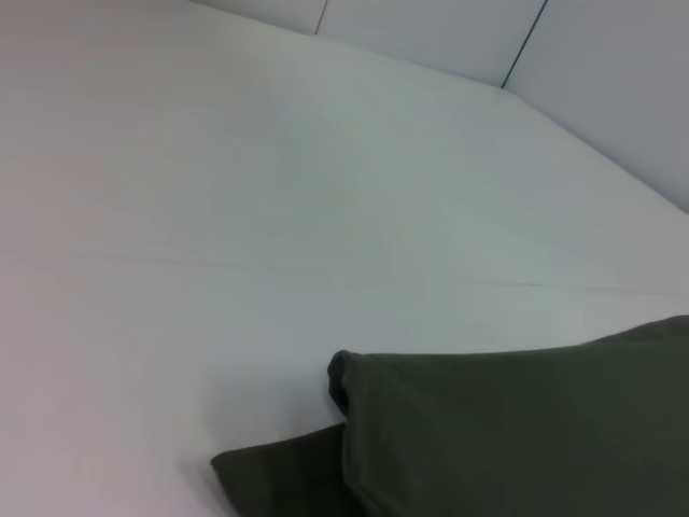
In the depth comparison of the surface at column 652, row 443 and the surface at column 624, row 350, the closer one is the surface at column 652, row 443.
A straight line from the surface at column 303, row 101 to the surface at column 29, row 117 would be 29.9 cm long.
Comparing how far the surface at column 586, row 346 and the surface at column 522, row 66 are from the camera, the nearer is the surface at column 586, row 346.
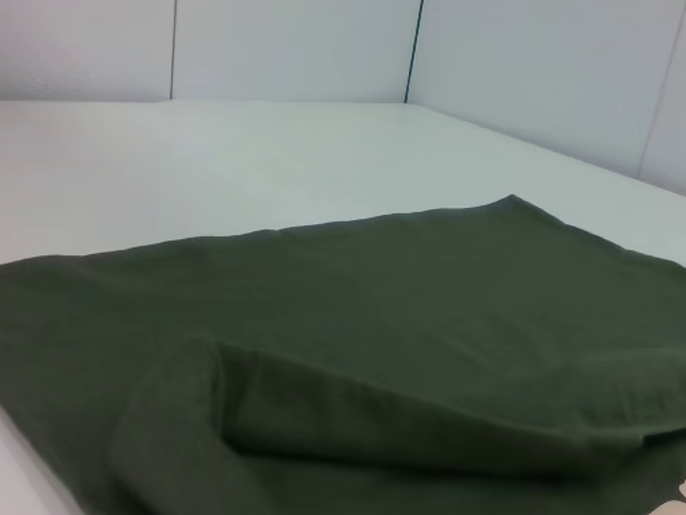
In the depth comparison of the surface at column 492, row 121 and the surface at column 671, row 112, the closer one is the surface at column 671, row 112.
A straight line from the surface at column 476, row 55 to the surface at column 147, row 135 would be 51.9 cm long.
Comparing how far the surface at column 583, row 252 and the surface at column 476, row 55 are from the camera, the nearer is the surface at column 583, row 252.
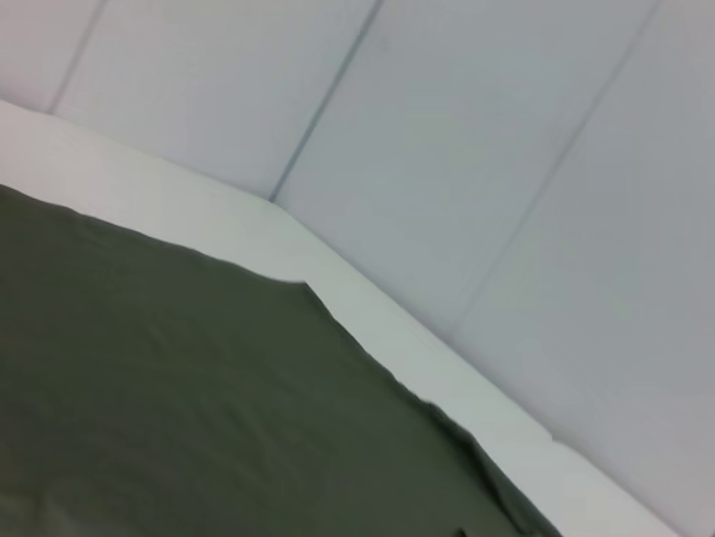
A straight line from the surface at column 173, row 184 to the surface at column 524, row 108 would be 45.7 cm long.
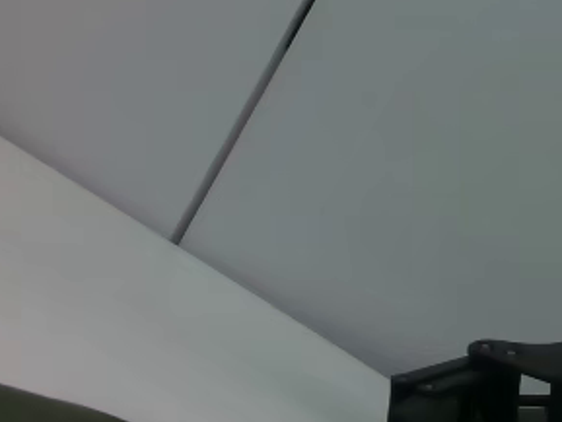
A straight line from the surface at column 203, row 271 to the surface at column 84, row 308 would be 18.9 cm long.
